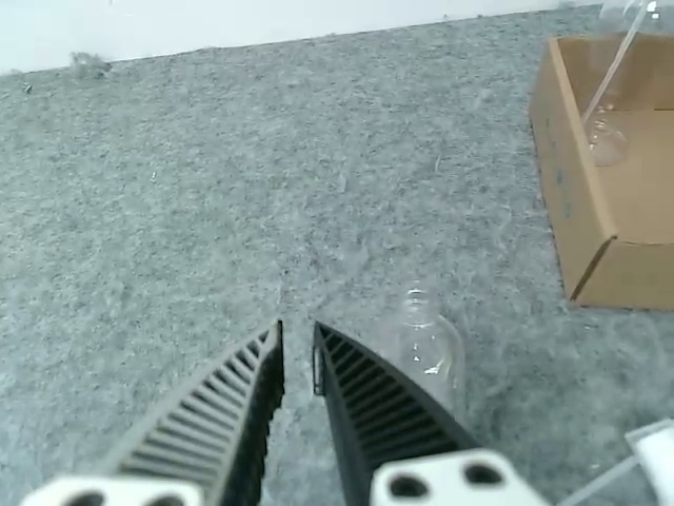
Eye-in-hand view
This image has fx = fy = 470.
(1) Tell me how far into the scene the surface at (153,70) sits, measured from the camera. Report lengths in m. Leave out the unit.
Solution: 0.460
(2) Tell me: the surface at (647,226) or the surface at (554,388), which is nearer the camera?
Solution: surface at (554,388)
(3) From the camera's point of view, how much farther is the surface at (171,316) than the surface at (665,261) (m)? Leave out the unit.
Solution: 0.082
